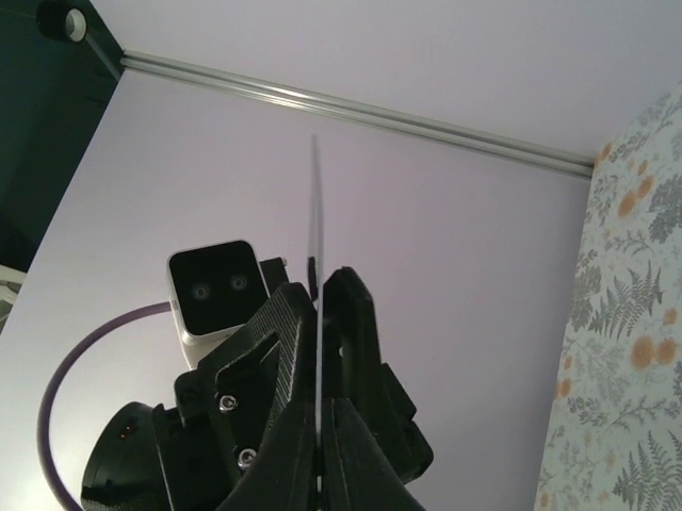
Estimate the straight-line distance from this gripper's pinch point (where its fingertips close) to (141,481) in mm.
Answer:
181

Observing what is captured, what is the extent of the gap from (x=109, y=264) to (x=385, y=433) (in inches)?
31.72

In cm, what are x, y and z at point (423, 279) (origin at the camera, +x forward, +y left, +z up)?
(82.2, -14.5, -4.3)

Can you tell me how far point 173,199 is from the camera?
0.852 m

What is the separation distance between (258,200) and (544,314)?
1.797 feet

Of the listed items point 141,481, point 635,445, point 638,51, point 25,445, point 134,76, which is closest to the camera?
point 141,481

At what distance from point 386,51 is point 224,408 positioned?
700mm

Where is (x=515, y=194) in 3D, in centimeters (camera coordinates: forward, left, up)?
(86.5, -32.1, 11.3)

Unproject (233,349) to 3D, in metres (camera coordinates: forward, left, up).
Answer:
(0.157, 0.037, -0.033)

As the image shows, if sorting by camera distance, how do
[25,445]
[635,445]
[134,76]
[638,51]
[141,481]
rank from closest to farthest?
[141,481], [635,445], [638,51], [25,445], [134,76]

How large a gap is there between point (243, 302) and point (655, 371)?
1.680ft

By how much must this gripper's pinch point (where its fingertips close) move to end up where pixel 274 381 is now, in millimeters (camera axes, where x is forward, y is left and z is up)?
(72, 21, -12)

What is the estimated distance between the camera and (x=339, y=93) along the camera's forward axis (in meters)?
0.869

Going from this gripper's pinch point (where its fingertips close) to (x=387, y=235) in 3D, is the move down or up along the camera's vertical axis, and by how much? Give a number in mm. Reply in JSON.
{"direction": "up", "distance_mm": 71}

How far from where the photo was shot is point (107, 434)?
0.231 m

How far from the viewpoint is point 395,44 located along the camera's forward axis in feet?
2.349

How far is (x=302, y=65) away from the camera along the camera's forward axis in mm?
820

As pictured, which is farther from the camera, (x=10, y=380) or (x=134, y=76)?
(x=134, y=76)

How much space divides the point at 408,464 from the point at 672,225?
0.568 metres

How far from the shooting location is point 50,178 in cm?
230.4

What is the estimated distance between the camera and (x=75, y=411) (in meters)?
0.736

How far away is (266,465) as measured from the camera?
0.209ft

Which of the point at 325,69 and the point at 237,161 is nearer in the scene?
the point at 325,69

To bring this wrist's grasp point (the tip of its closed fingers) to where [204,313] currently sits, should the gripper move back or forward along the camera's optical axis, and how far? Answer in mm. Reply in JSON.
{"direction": "forward", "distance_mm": 111}

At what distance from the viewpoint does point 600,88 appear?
2.282 feet

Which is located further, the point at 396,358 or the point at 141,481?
the point at 396,358

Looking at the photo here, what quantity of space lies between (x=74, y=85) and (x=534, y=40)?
2.489 meters
